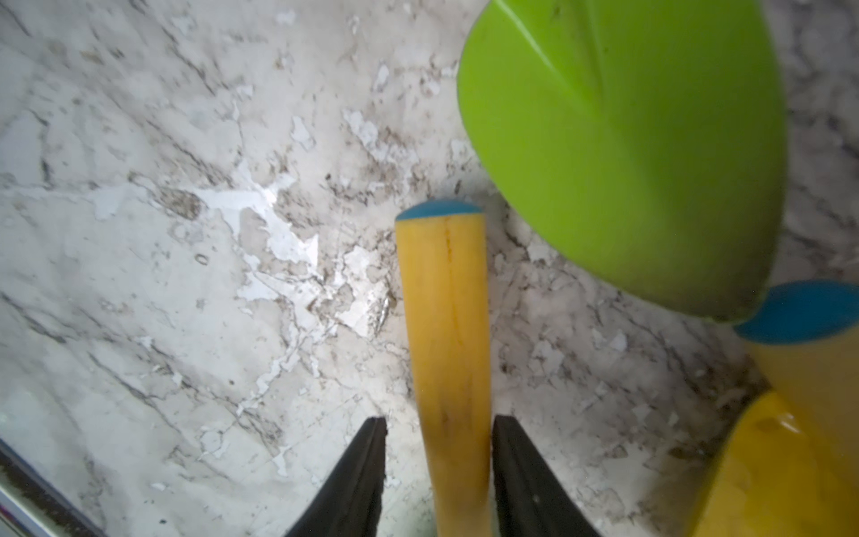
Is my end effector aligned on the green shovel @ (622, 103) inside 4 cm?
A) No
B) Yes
A
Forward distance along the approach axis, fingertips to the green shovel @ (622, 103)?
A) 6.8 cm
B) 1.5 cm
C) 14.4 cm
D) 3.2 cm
D
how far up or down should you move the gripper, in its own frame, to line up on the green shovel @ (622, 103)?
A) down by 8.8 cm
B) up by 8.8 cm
B
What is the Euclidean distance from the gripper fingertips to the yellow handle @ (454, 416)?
2.1 cm
